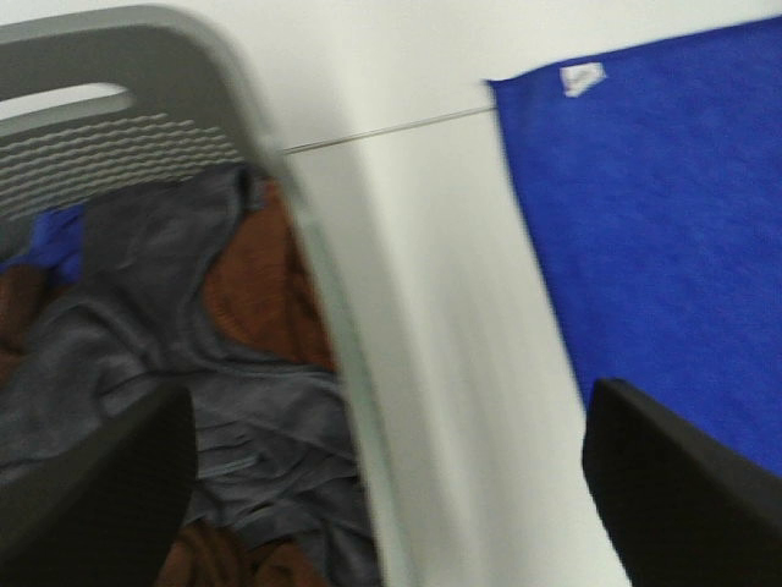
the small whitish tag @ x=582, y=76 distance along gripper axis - 36 centimetres
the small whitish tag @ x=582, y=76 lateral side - Right
